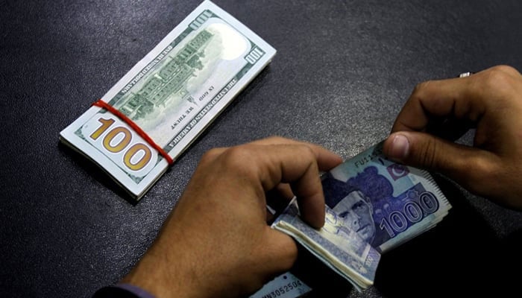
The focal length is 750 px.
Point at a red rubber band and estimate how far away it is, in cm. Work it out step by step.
Location: (134, 127)
Endpoints: (98, 99), (173, 160)
Apparent size = √((173 - 98)² + (160 - 99)²) = 97 px
True size ≈ 6.6 cm
Distance = focal length × true size / apparent size = 750 × 6.6 / 97 = 51.0 cm
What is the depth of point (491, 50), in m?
0.552
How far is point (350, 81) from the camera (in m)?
0.539
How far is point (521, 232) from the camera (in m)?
0.497
